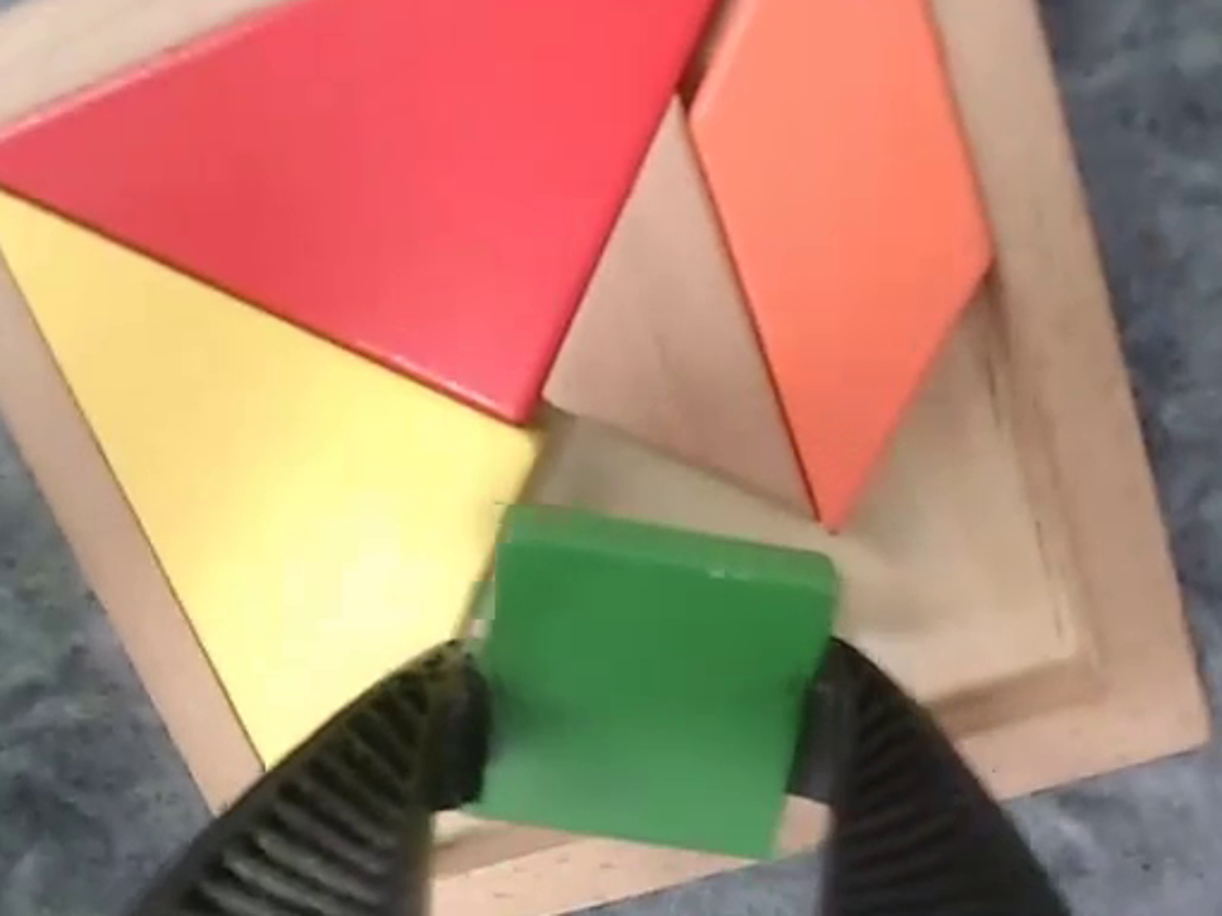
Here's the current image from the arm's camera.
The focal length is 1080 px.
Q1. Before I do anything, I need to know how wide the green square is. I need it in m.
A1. 0.034 meters

